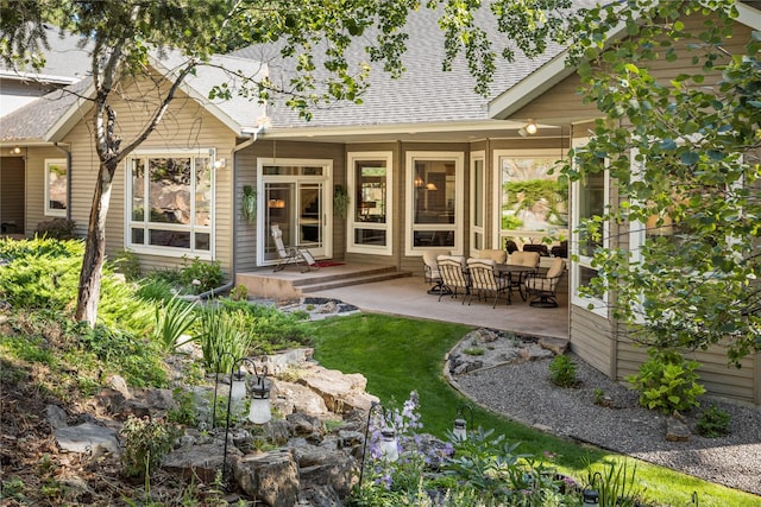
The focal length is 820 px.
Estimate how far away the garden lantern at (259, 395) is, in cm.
498.4
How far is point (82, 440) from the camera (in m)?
4.85
